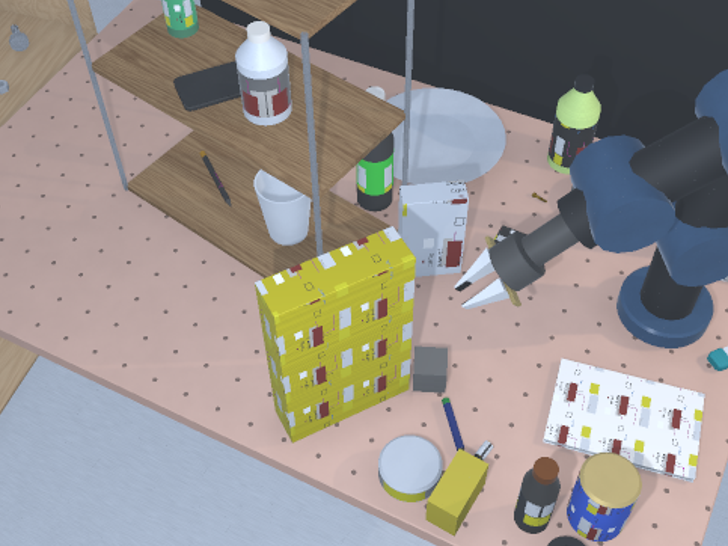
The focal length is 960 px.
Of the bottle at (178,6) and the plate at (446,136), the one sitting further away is the plate.
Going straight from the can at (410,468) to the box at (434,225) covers 0.36 metres.
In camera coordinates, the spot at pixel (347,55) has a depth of 2.12 metres.
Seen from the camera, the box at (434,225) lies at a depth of 1.41 metres.
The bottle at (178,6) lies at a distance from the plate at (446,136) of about 0.53 metres.
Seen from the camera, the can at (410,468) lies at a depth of 1.27 metres.
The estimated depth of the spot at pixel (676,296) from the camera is 1.36 metres.
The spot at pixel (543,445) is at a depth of 1.32 metres.
